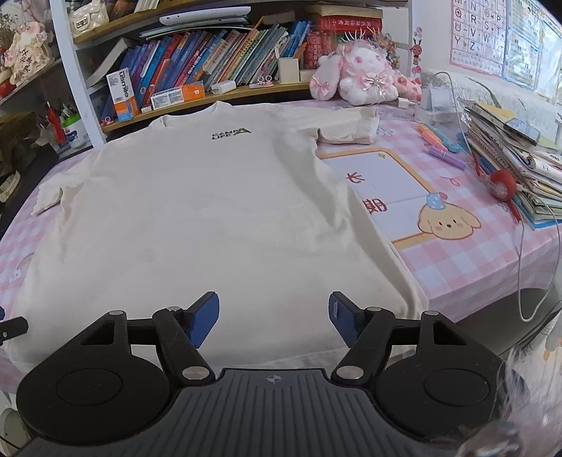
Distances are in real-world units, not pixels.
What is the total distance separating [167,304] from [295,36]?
72.2 cm

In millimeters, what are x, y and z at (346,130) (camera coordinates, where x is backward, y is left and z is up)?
(-447, -138, 194)

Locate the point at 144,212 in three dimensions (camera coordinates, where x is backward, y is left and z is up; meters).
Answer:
(-0.336, 0.180, 0.032)

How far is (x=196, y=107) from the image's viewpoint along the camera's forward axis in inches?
24.37

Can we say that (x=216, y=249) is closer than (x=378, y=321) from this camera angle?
No

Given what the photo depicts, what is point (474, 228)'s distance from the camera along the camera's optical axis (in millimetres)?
263

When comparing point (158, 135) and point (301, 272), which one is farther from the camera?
point (158, 135)

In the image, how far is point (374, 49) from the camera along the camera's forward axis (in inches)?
19.75

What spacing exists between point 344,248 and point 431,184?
0.642ft

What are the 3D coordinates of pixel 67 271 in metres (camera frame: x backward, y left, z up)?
(-0.268, 0.272, -0.048)

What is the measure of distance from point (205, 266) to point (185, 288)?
0.030 meters

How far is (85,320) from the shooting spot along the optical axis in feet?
0.716

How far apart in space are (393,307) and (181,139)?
49.5 centimetres

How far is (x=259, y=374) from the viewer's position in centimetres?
5.6

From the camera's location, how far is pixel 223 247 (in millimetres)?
277

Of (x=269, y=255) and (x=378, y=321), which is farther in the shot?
(x=269, y=255)

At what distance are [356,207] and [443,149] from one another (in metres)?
0.268

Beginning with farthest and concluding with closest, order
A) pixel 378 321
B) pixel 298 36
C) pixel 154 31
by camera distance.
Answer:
1. pixel 298 36
2. pixel 154 31
3. pixel 378 321

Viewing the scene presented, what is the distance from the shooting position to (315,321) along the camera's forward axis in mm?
210

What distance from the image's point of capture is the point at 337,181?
1.032ft

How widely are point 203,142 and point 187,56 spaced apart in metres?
0.319

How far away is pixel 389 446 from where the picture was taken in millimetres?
33

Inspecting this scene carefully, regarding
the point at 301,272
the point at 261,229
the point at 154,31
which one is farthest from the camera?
the point at 154,31
